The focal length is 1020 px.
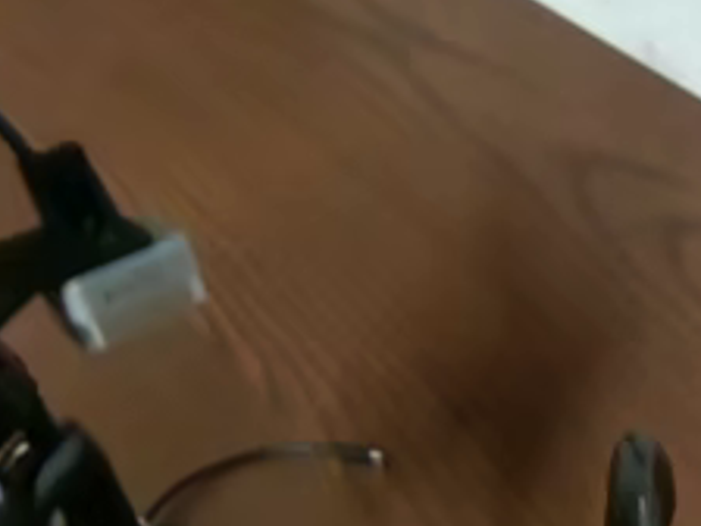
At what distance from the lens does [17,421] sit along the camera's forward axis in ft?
1.059

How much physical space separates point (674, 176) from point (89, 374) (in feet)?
1.260

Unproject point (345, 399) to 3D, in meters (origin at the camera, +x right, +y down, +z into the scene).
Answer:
(0.000, 0.079, 0.605)

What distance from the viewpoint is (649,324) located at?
579 millimetres

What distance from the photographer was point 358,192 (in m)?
0.705

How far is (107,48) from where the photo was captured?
86.8 cm

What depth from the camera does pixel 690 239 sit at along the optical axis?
0.608 meters

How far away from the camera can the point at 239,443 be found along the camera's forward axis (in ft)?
1.992

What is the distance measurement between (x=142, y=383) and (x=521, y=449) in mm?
236

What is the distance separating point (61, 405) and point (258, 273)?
13.8 cm

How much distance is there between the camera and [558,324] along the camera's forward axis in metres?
0.597

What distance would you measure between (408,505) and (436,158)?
255 mm

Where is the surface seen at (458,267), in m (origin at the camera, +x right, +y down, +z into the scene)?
(0.069, 0.003, 0.642)

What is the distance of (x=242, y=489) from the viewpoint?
58.7 cm

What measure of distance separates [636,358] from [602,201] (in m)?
0.122

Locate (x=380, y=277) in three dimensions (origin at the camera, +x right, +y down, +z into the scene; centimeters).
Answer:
(2.2, 0.9, 65.5)

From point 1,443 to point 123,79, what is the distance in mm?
558

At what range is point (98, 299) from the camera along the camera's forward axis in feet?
1.121
